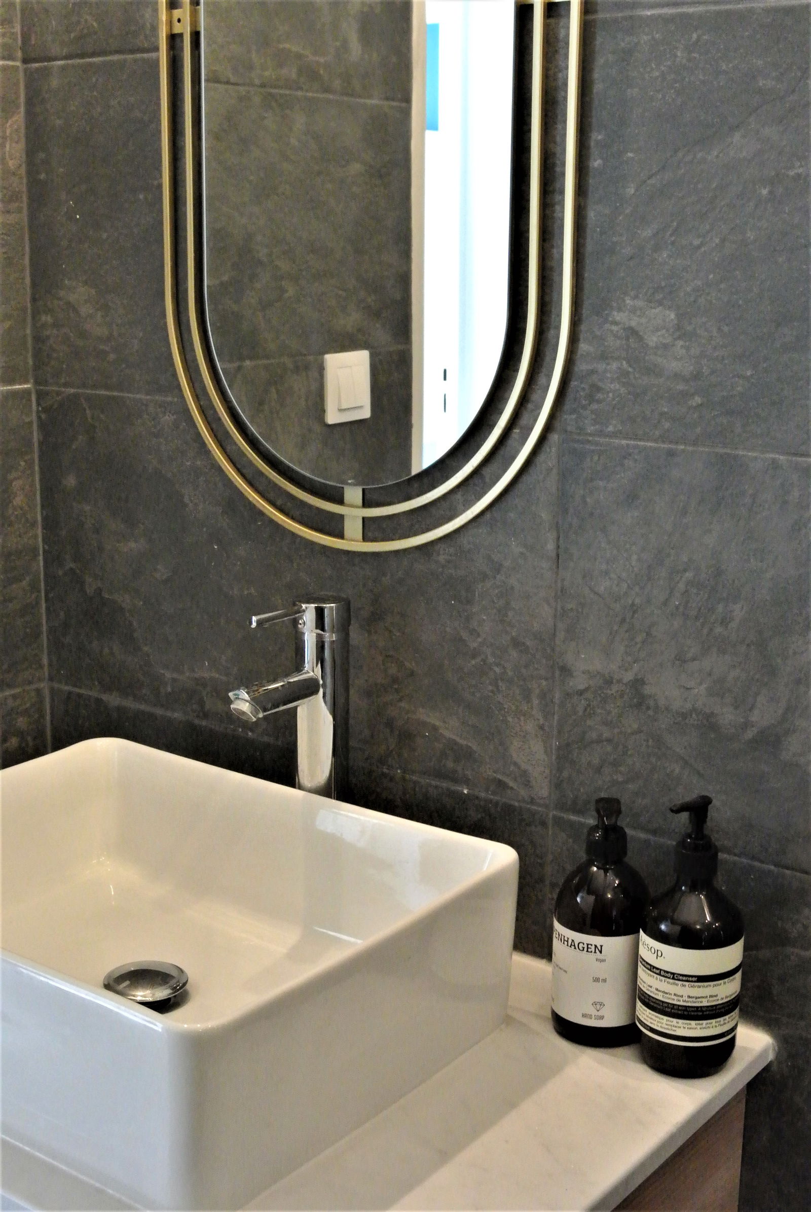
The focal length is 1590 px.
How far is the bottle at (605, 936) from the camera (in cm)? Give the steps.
Edges: (611, 797), (593, 1046)
Real size ≈ 18.8 cm
Apparent size = √((611 - 593)² + (1046 - 797)²) = 250 px
Distance = focal length × real size / apparent size = 1590 × 18.8 / 250 = 119.6 cm
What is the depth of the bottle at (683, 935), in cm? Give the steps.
Edges: (702, 795), (683, 1077)
Real size ≈ 20.5 cm
Apparent size = √((702 - 683)² + (1077 - 795)²) = 283 px
Distance = focal length × real size / apparent size = 1590 × 20.5 / 283 = 115.2 cm
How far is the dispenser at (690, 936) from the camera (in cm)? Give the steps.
Edges: (702, 795), (681, 1077)
Real size ≈ 20.5 cm
Apparent size = √((702 - 681)² + (1077 - 795)²) = 283 px
Distance = focal length × real size / apparent size = 1590 × 20.5 / 283 = 115.2 cm
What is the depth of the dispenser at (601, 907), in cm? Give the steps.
Edges: (607, 796), (589, 1045)
Real size ≈ 18.8 cm
Apparent size = √((607 - 589)² + (1045 - 796)²) = 250 px
Distance = focal length × real size / apparent size = 1590 × 18.8 / 250 = 119.6 cm
